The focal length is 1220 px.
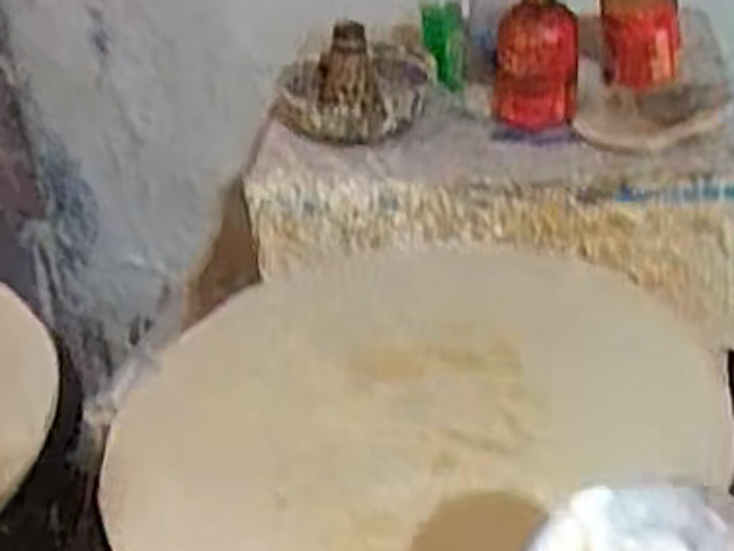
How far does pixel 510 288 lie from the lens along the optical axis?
0.855m

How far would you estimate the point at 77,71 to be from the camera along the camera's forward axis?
5.901 feet

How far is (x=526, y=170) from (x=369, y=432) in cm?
36.2

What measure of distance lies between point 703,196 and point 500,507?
0.430 meters

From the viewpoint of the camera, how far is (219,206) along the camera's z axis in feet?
6.244

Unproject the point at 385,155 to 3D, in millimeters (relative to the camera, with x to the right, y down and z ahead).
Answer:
(17, -108, 1102)

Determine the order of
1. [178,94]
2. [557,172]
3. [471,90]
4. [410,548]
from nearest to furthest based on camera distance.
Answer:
[410,548] → [557,172] → [471,90] → [178,94]

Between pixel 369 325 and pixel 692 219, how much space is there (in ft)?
1.048

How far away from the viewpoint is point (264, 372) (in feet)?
2.781

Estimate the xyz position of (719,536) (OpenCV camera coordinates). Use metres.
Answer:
(0.128, 0.095, 0.443)

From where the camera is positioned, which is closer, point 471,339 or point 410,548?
point 410,548

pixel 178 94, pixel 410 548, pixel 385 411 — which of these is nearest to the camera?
pixel 410 548

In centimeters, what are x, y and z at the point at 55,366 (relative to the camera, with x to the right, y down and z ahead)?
(-23.9, 7.0, 94.3)

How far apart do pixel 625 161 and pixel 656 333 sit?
0.285 meters

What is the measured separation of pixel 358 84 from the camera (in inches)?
41.62

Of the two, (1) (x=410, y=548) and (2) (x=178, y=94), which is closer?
(1) (x=410, y=548)

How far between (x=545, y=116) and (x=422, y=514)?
0.494 meters

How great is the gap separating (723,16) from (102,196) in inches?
37.84

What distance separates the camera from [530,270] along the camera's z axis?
34.02 inches

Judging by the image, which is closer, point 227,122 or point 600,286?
point 600,286

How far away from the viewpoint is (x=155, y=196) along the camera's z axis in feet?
6.292

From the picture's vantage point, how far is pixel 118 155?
189.7 centimetres

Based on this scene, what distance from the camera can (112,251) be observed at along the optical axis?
1946 millimetres
